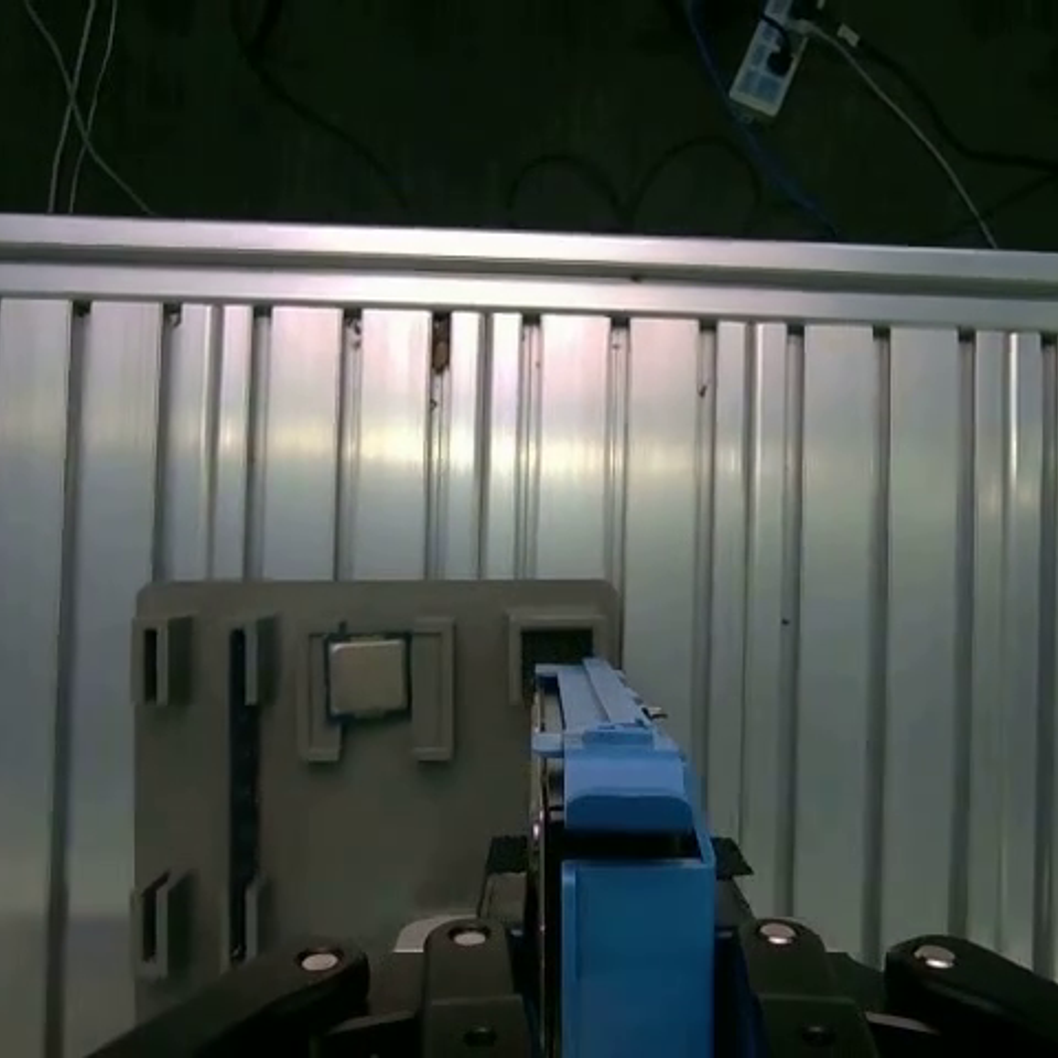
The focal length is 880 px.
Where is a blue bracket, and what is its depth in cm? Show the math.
Pixel: (635, 913)
Opposite edges: (562, 866), (709, 852)
Apparent size = sqrt((709 - 562)^2 + (866 - 852)^2) = 148 px
Actual size: about 2.0 cm
Depth = focal length * actual size / apparent size = 880 * 2.0 / 148 = 11.9 cm
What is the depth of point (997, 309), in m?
0.40
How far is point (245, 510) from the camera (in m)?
0.39
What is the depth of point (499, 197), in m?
1.23
